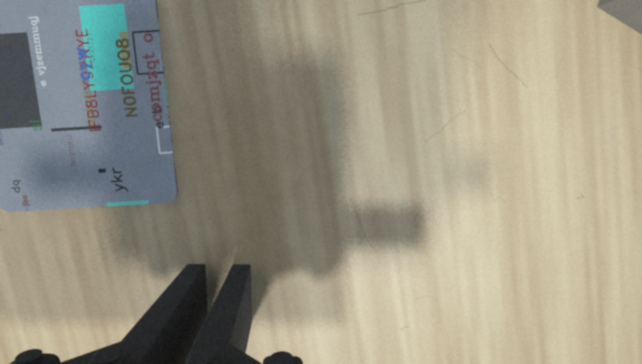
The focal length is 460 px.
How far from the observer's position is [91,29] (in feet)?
0.426

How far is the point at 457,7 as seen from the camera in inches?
5.12

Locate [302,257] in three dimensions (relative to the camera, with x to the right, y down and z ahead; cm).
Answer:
(-0.6, 2.3, 14.2)

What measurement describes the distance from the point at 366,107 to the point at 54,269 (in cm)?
10.8

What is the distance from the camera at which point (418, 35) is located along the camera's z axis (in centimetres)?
13.1

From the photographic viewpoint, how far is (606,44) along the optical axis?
0.132 meters

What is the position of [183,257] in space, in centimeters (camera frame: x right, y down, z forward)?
(-4.3, 2.4, 14.2)

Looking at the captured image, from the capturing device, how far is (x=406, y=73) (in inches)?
5.24

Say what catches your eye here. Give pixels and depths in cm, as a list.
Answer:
- card (83, 106): 13.3 cm

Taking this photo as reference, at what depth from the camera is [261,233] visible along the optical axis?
141mm

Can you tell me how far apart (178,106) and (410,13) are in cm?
7.2

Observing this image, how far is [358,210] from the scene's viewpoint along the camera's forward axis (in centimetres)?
14.0

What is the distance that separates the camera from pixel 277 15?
0.130m

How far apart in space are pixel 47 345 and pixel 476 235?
0.140m
